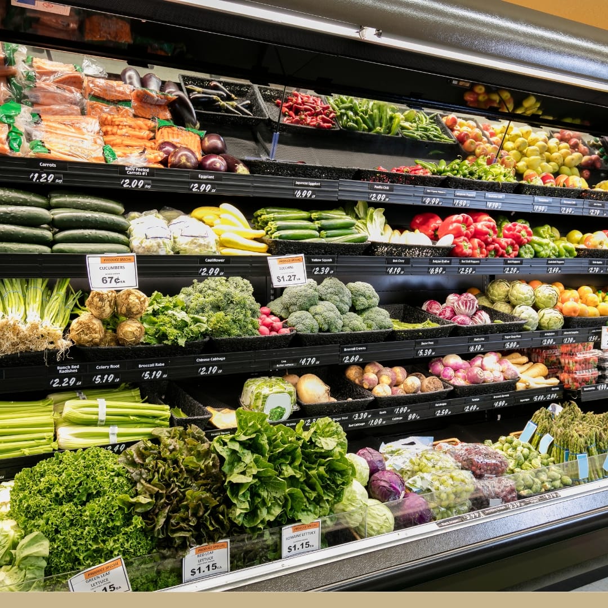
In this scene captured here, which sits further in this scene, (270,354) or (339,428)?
(270,354)

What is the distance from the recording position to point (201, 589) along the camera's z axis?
1.87 meters

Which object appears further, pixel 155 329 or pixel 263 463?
pixel 155 329

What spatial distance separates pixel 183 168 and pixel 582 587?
2828 mm

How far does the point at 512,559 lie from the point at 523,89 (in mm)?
2084

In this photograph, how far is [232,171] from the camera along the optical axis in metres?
2.84

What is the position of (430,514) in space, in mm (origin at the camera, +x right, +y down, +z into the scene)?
(558, 924, 2422)

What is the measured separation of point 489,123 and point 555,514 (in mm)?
2718

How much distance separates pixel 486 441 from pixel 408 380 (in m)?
0.57

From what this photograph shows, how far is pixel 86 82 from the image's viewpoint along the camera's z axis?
2.69 m

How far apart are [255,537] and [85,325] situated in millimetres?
1131

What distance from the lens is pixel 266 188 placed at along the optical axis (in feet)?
9.41

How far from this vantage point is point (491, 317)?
3.87 meters

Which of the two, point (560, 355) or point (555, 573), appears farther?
point (560, 355)

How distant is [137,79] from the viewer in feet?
9.27

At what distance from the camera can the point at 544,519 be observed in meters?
2.56

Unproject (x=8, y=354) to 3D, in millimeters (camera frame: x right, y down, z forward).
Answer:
(-1208, 208, 2250)

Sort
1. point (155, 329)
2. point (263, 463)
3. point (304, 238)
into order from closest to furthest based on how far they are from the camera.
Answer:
point (263, 463), point (155, 329), point (304, 238)

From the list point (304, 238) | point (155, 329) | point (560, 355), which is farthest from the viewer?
point (560, 355)

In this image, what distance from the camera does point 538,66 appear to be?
82.2 inches

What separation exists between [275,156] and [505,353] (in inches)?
92.1

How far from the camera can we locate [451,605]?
166cm

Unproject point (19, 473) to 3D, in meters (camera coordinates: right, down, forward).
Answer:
(-1.01, 0.60, 1.95)
